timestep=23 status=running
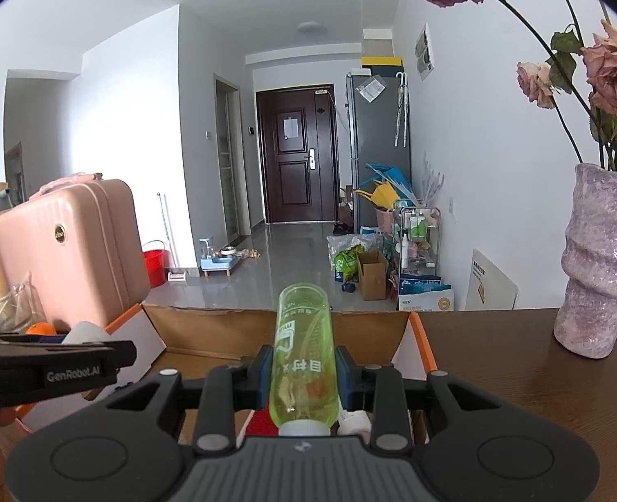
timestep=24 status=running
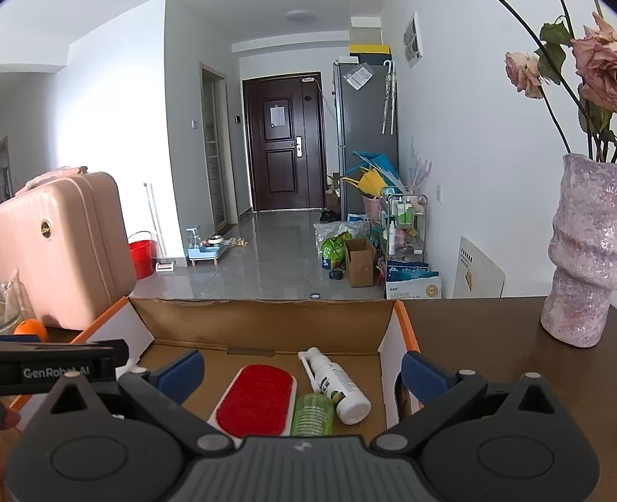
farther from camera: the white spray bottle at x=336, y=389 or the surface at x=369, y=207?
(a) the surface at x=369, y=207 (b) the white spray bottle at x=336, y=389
(a) the surface at x=369, y=207

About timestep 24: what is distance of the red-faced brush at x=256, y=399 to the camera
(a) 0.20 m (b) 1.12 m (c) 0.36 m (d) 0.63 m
(a) 0.20 m

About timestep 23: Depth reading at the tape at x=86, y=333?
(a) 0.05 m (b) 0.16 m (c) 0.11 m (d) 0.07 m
(b) 0.16 m

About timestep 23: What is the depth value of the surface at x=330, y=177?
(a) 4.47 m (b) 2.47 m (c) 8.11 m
(a) 4.47 m

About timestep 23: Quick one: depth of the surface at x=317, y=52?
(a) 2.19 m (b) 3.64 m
(b) 3.64 m

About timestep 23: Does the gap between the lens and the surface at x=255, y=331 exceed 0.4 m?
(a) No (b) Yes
(a) No

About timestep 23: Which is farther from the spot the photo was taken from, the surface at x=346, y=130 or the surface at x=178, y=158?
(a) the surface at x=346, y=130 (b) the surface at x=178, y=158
(a) the surface at x=346, y=130

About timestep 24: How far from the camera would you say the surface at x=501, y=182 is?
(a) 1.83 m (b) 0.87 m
(b) 0.87 m

